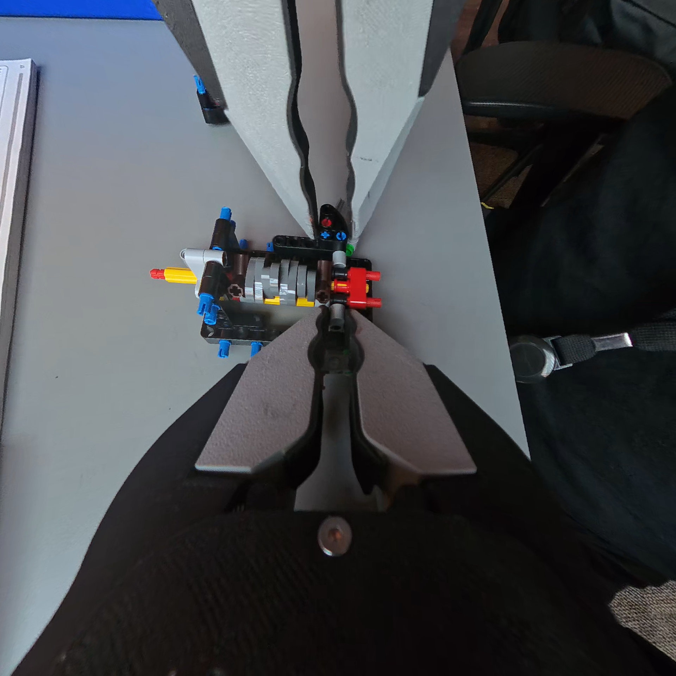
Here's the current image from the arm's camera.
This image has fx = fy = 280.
[request] What's the range from the camera to the spot at pixel (458,372)?
[reply] Maybe 162 millimeters.
[request] Given 110 millimeters, is the spot at pixel (632,157) nearer the camera than that? Reply YES or NO.
[reply] NO.
[request] What is the depth value of the spot at pixel (319,226)?
[reply] The camera is 145 millimeters from the spot at pixel (319,226).
